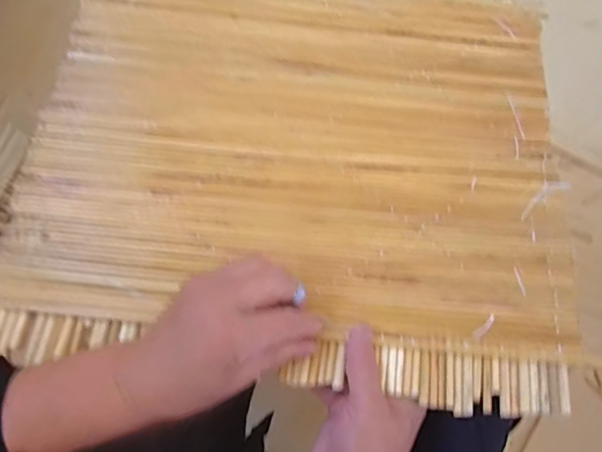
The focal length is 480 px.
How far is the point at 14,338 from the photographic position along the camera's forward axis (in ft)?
1.21

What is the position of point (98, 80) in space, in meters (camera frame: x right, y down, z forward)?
(-0.181, -0.131, 0.448)

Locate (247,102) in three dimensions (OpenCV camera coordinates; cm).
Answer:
(-4.6, -10.8, 42.8)

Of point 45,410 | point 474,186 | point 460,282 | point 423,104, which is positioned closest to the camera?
point 45,410

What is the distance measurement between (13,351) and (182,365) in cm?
16.2

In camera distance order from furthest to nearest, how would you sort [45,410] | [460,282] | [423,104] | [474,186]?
1. [423,104]
2. [474,186]
3. [460,282]
4. [45,410]

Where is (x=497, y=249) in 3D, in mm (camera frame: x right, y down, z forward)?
(149, 18, 354)

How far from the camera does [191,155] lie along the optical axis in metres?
0.41

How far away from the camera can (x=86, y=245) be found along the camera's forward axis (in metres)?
0.39

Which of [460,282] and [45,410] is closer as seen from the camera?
[45,410]

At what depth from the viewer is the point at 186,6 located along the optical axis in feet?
1.55

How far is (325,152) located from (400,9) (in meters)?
0.18

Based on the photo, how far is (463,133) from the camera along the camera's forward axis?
40.4 centimetres

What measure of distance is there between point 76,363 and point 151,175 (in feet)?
0.54

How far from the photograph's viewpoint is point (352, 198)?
386 mm

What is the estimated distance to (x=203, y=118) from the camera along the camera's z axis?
42.5 centimetres

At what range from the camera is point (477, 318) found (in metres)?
0.33

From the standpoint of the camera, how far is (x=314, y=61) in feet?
1.47

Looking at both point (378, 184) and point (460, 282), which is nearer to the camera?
point (460, 282)

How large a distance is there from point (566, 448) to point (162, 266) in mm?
740

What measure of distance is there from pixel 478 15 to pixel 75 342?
0.46 metres

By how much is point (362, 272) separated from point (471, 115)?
0.577ft

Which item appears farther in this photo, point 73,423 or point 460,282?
point 460,282
